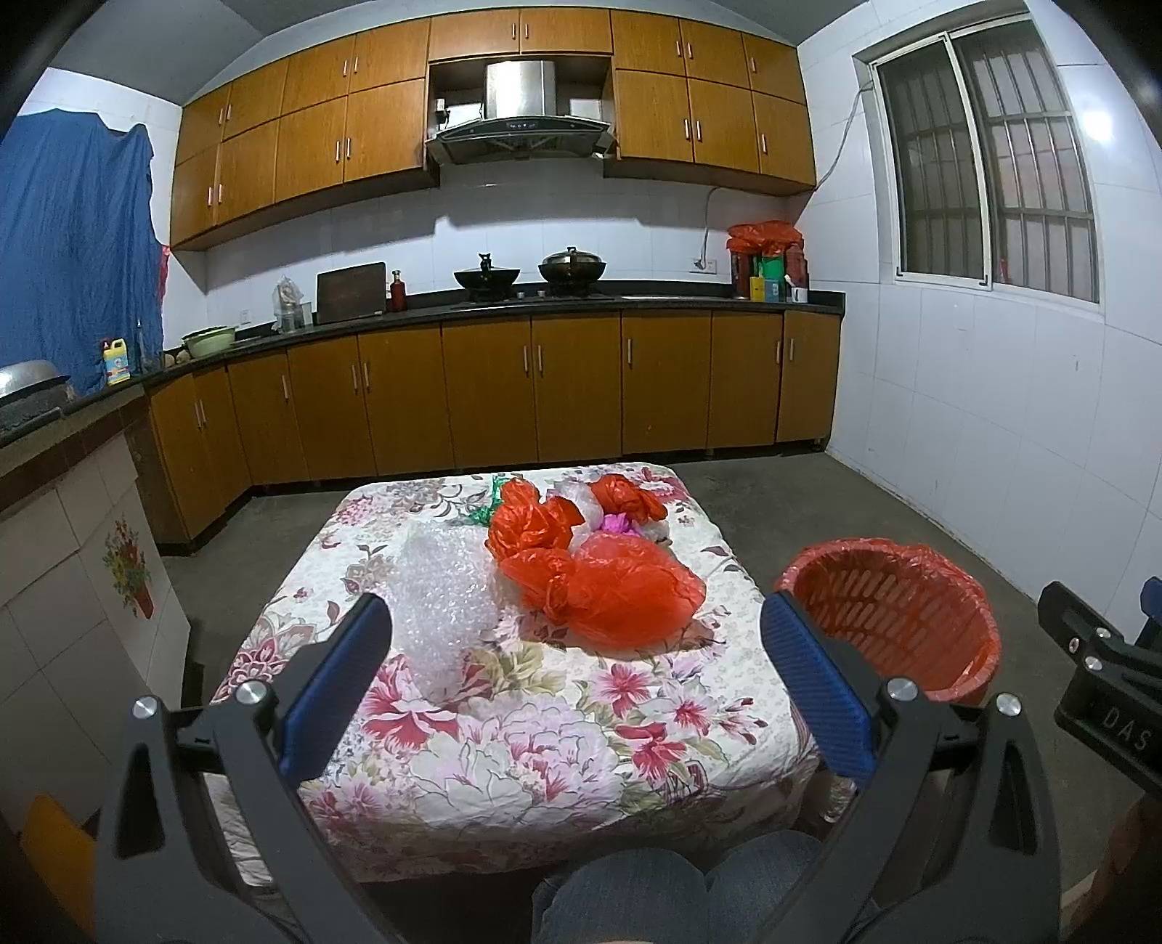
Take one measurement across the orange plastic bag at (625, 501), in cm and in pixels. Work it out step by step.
Actual size ≈ 8.2 cm
Edges: (594, 482), (654, 519)
Size in pixels = √((654 − 594)² + (519 − 482)²) = 70 px
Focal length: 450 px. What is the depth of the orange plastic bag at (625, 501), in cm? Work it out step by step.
Distance = focal length × actual size / size in pixels = 450 × 8.2 / 70 = 52.7 cm
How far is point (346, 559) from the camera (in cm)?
51.2
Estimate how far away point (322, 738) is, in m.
0.069
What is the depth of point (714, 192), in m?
2.088
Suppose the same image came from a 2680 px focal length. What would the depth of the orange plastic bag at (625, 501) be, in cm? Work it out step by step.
Distance = focal length × actual size / size in pixels = 2680 × 8.2 / 70 = 313.9 cm
